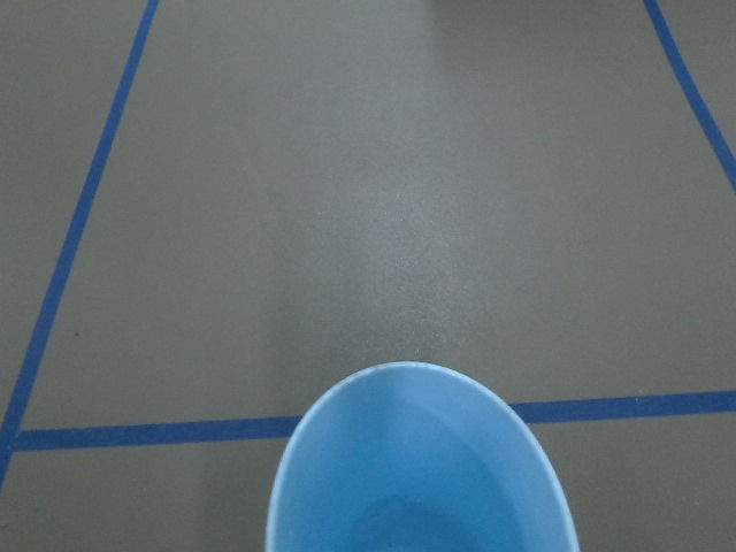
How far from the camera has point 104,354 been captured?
0.897 feet

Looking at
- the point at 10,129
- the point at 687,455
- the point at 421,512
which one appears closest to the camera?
the point at 421,512

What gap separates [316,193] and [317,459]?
7.22 inches

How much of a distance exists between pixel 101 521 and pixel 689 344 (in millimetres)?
284

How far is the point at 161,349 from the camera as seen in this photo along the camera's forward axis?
273mm

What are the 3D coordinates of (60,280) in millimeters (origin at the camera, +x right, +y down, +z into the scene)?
(-174, 3, 299)

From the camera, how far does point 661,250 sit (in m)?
0.285

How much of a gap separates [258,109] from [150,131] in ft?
0.242

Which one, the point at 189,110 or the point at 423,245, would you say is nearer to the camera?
the point at 423,245

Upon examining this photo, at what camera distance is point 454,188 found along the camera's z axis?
31.6 cm

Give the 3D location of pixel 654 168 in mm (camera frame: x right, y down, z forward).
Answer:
(170, -63, 314)

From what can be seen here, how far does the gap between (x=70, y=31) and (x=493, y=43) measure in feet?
1.082

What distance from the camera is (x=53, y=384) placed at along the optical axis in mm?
266

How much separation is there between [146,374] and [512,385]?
180mm

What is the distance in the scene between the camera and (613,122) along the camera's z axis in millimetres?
335

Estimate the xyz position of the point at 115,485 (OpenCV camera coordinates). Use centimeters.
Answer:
(-11.4, 9.6, 23.9)

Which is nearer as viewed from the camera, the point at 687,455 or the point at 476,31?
the point at 687,455

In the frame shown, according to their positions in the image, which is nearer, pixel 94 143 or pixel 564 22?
pixel 94 143

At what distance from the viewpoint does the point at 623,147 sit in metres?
0.323

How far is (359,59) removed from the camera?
38.2 centimetres

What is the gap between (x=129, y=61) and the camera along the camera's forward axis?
15.60 inches

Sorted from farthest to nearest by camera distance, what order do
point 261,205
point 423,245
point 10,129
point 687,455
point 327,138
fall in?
point 10,129
point 327,138
point 261,205
point 423,245
point 687,455

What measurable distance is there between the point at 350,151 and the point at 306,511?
8.89 inches
